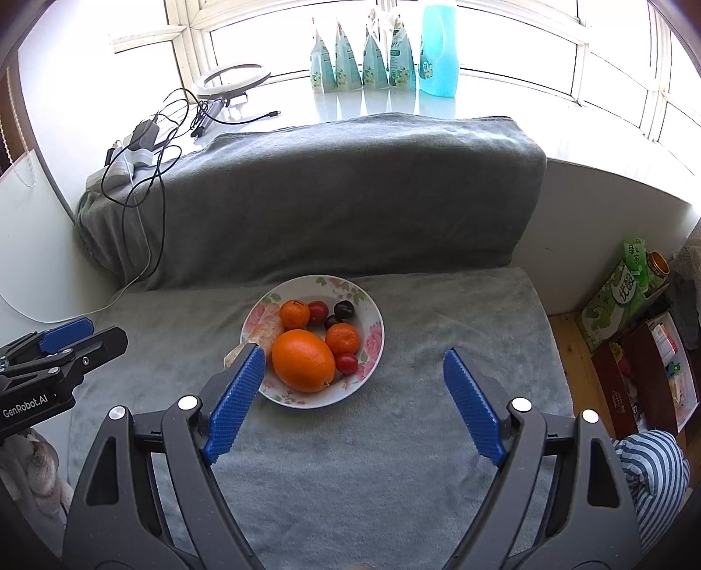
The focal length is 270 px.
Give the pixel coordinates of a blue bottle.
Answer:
(438, 48)

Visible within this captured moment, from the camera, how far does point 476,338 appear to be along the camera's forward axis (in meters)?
0.313

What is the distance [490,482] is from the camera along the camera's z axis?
0.642 ft

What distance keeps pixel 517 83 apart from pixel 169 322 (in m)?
1.309

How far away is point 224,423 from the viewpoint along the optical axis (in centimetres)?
7.1

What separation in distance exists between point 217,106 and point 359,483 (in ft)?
2.442

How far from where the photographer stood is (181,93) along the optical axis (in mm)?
680

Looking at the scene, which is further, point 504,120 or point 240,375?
point 504,120

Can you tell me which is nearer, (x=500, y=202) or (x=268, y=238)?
(x=500, y=202)

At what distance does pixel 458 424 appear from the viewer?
0.249 m

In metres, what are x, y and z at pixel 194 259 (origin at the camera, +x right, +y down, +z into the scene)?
(-0.268, -0.030, 0.402)

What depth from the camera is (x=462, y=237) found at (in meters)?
0.362

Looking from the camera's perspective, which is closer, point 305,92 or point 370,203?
point 370,203

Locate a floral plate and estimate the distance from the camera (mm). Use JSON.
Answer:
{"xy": [373, 316], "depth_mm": 322}

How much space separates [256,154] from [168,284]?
33.6cm

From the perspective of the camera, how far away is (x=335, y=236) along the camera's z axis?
369 millimetres

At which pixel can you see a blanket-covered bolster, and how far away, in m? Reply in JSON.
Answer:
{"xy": [316, 193], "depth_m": 0.319}

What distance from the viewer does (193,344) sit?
0.344m

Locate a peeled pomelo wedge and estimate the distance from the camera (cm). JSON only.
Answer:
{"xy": [267, 327], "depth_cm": 30.8}

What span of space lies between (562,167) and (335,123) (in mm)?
330

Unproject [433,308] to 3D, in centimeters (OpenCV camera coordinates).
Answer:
(10.9, 4.2, 34.8)
